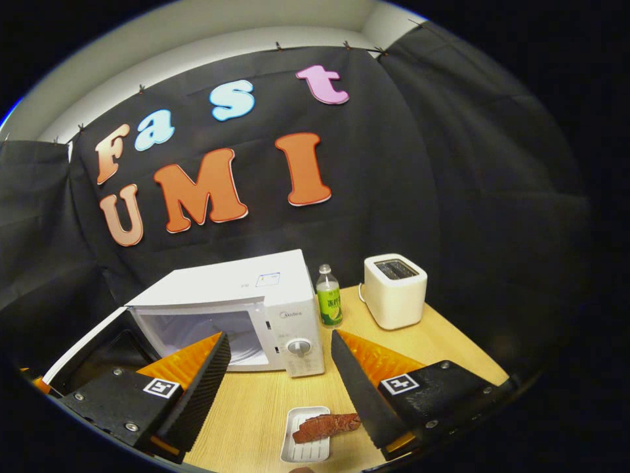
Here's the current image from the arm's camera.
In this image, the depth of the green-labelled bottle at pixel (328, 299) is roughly 0.550 metres.
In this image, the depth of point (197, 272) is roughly 0.529 metres.
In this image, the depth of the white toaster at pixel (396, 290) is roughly 0.484 metres.
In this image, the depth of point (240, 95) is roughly 0.646 metres.
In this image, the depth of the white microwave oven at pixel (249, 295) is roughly 0.354 metres.
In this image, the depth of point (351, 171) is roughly 0.792 metres.
